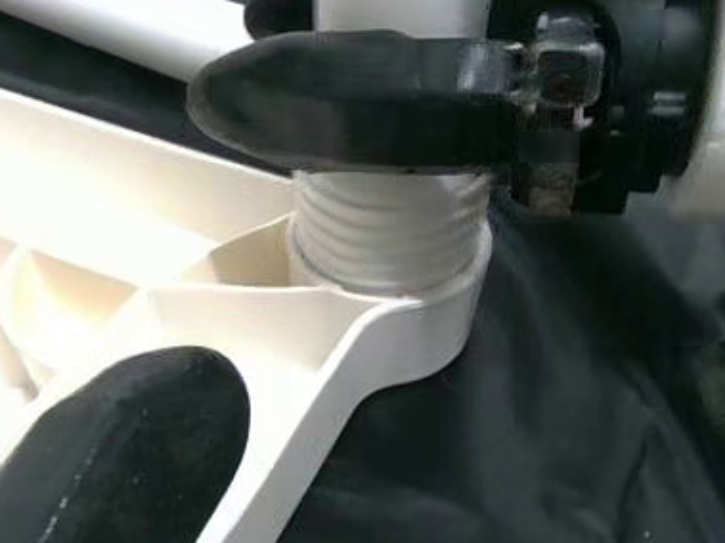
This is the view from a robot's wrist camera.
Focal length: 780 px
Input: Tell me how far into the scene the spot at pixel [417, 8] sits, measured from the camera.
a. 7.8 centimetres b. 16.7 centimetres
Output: b. 16.7 centimetres
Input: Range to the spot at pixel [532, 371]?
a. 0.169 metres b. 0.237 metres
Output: b. 0.237 metres
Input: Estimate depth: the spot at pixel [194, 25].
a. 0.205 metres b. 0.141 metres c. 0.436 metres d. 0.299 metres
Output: d. 0.299 metres
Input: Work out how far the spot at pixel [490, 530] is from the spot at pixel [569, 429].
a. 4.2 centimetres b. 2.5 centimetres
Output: a. 4.2 centimetres
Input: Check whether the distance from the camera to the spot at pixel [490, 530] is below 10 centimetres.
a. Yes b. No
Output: b. No
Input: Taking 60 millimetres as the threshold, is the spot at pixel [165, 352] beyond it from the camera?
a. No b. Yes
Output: b. Yes
